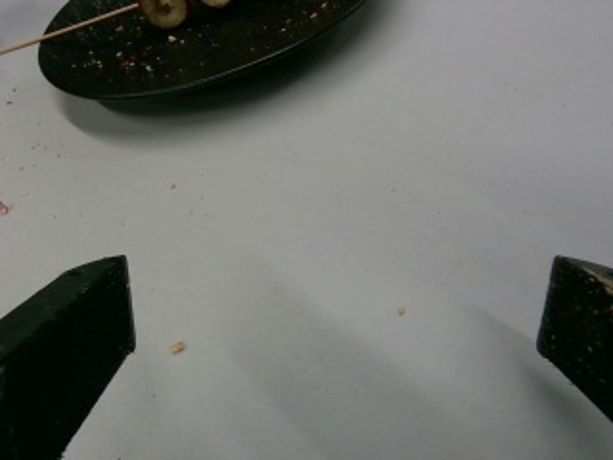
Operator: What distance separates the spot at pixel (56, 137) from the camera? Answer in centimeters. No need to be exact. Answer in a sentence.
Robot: The spot at pixel (56, 137) has a depth from the camera of 22cm.
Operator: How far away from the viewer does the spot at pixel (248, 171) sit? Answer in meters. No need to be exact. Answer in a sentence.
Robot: The spot at pixel (248, 171) has a depth from the camera of 0.17m.
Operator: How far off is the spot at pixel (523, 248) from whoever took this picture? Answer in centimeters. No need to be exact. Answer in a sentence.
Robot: The distance between the lens and the spot at pixel (523, 248) is 13cm.
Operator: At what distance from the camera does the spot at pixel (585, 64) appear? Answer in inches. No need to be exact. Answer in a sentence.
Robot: In this image, the depth of the spot at pixel (585, 64) is roughly 7in.
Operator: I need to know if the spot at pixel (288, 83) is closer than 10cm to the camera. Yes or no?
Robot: No
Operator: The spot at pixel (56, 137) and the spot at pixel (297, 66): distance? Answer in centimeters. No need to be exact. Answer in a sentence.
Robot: The real-world distance between the spot at pixel (56, 137) and the spot at pixel (297, 66) is approximately 13cm.
